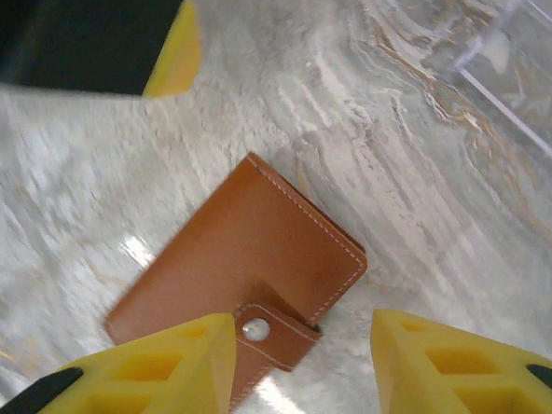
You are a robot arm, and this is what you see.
the card holder at (252,255) z distance from camera = 15 centimetres
the card holder at (252,255) lateral offset from jaws = left by 2 centimetres
